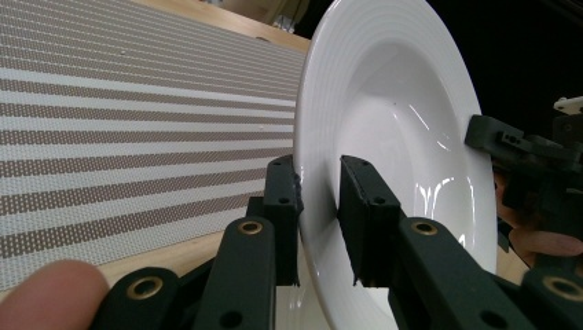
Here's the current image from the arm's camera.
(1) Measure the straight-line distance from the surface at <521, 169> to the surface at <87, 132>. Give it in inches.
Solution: 12.9 in
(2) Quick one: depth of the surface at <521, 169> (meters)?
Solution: 0.240 m
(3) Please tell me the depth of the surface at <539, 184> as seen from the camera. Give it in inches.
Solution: 9.4 in
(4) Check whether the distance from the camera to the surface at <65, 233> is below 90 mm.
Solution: no
